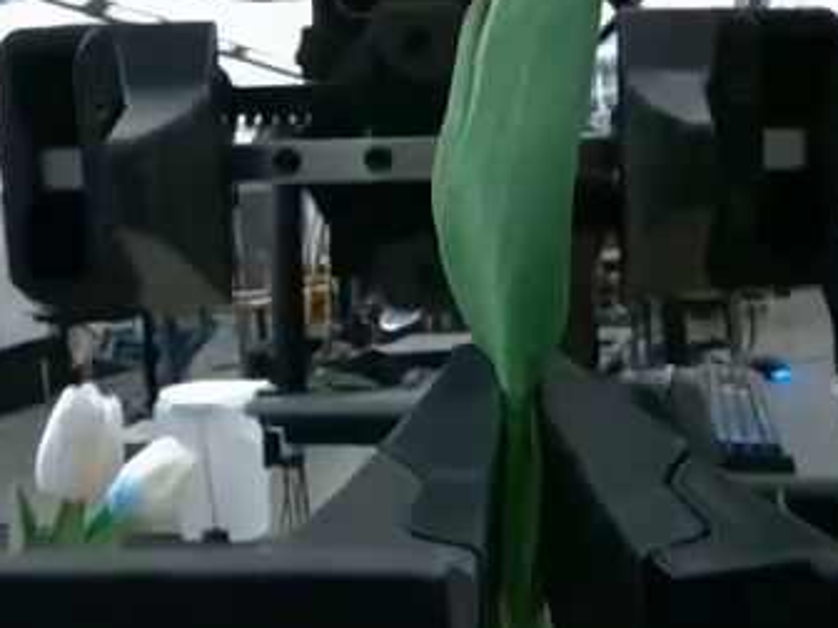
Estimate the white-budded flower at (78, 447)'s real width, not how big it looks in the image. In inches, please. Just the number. 1.3
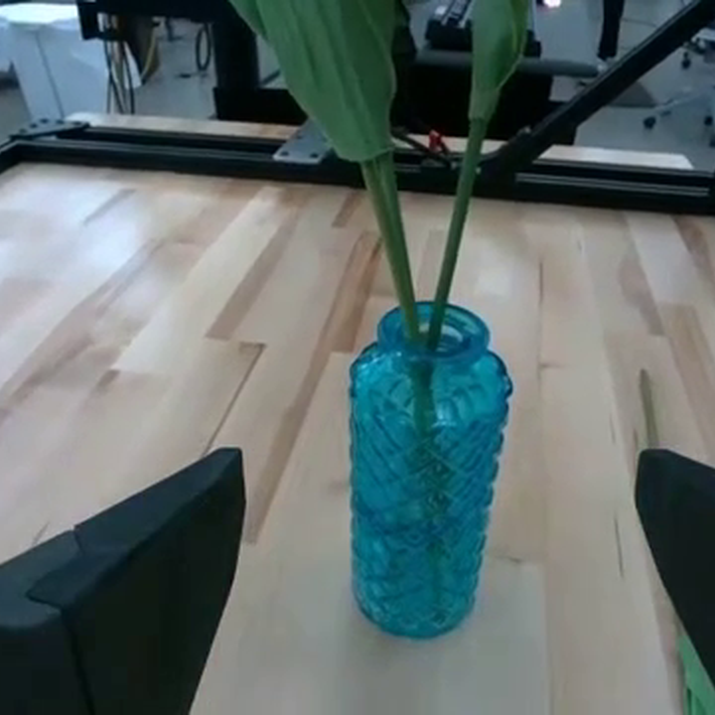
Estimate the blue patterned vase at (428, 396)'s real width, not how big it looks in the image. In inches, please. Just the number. 1.9
